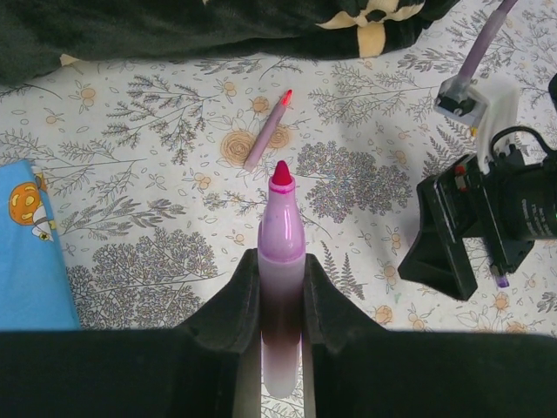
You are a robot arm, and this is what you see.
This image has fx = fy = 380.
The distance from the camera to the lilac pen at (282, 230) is 104 millimeters.
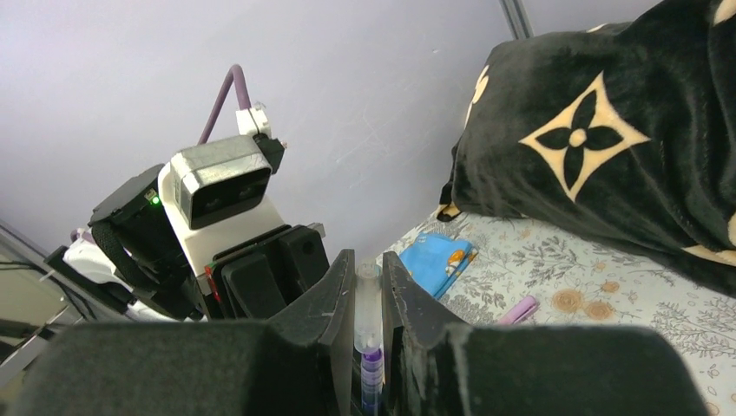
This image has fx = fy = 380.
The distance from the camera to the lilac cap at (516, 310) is 516 millimeters.
